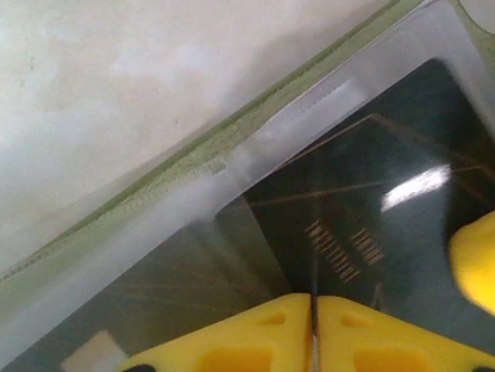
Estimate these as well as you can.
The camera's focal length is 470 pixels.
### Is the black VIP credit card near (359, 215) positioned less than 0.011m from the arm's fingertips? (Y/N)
N

